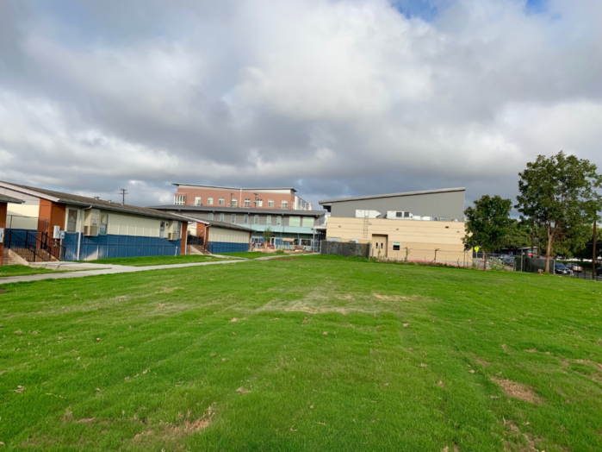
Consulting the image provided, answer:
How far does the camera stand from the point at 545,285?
69.1 feet

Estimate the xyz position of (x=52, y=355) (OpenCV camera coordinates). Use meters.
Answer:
(-3.63, 1.90, 5.21)

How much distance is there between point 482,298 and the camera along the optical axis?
43.4 ft

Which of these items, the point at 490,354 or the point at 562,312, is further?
the point at 562,312

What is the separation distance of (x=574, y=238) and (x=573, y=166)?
8.21 metres

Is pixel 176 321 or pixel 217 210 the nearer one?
pixel 176 321

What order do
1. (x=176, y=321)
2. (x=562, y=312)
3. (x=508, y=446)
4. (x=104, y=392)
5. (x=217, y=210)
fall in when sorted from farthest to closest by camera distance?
(x=217, y=210) > (x=562, y=312) > (x=176, y=321) > (x=104, y=392) > (x=508, y=446)

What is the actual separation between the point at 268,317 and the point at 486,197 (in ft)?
116

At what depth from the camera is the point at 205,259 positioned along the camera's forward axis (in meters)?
31.2

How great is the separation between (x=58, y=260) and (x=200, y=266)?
8.32 metres

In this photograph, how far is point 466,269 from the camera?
3642 centimetres

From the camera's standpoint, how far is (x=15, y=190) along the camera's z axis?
71.2 feet

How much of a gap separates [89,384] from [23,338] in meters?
2.68

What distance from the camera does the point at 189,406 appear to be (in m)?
3.89

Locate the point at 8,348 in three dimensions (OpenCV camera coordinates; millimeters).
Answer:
(-4511, 1881, 5484)

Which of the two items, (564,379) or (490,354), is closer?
(564,379)

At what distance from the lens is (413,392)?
4520 mm

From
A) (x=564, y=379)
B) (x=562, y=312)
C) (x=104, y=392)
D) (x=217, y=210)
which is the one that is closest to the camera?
(x=104, y=392)

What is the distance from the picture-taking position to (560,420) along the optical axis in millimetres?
3982

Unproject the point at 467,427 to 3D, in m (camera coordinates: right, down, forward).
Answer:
(1.75, 2.12, 3.74)

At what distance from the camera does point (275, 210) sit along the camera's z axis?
242 ft

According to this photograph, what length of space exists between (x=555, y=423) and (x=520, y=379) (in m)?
1.30

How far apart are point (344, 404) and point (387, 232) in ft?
167
